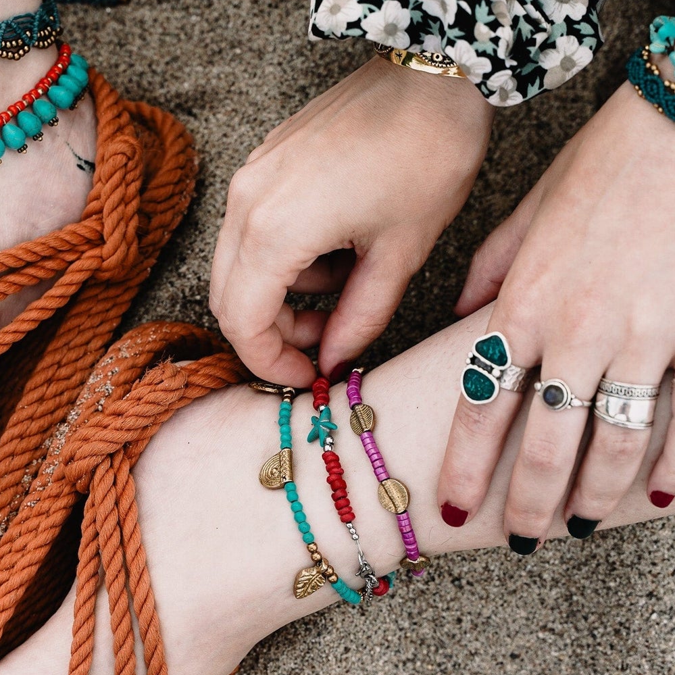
Relative to the camera, the orange rope sandal @ (14, 401) sits at a depth of 52.2 centimetres.
From where the picture was taken, the purple beaded bracelet @ (386, 484) is about 44.9 centimetres away.
The camera's distance to the gold bangle @ (421, 61) comes out to 43.2 centimetres.
The z-distance from the camera to the spot at (613, 15) is 55.2 centimetres.
The spot at (173, 22) sits 56.3 centimetres from the camera.
Straight-line distance, the orange rope sandal @ (14, 401) to the gold bangle @ (421, 61): 19.9 centimetres.
The distance separating the purple beaded bracelet @ (386, 484) and the spot at (507, 126) is roughly 17.4 centimetres.
The camera depth at the spot at (176, 29) is 56.2 centimetres.
